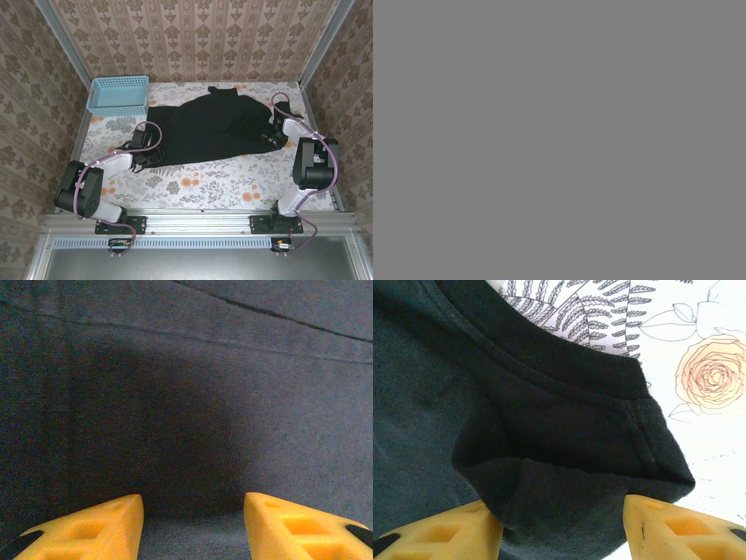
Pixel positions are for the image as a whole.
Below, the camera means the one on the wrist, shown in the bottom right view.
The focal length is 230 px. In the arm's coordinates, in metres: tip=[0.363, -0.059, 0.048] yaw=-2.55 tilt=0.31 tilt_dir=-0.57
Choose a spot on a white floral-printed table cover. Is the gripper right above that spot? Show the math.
White floral-printed table cover: at (699, 326)
Spot straight below the gripper: (564, 506)
Error right in the image: about 0.061 m
Error up in the image: about 0.075 m
Image right, in the arm's axes = (cos(yaw), sin(yaw)) = (cos(-2.55), sin(-2.55)) = (-0.830, -0.558)
Image up, in the arm's axes = (-sin(yaw), cos(yaw)) = (0.558, -0.830)
Move = error right * image right + error up * image up = 0.061 * (-0.830, -0.558) + 0.075 * (0.558, -0.830) = (-0.009, -0.096) m
Goal = tip + move = (0.363, -0.059) + (-0.009, -0.096) = (0.354, -0.155) m
Distance to move = sqrt((-0.009)^2 + (-0.096)^2) = 0.096 m
Lined up (within 0.02 m)? 0.096 >= 0.02, so no
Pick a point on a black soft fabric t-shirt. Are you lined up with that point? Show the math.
Black soft fabric t-shirt: at (565, 455)
Spot straight below the gripper: (564, 506)
Error right in the image: about -0.001 m
Error up in the image: about 0.014 m
Image right, in the arm's axes = (cos(yaw), sin(yaw)) = (cos(-2.55), sin(-2.55)) = (-0.830, -0.558)
Image up, in the arm's axes = (-sin(yaw), cos(yaw)) = (0.558, -0.830)
Move = error right * image right + error up * image up = -0.001 * (-0.830, -0.558) + 0.014 * (0.558, -0.830) = (0.009, -0.011) m
Goal = tip + move = (0.363, -0.059) + (0.009, -0.011) = (0.372, -0.070) m
Distance to move = sqrt(0.009^2 + (-0.011)^2) = 0.014 m
Lined up (within 0.02 m)? 0.014 < 0.02, so yes
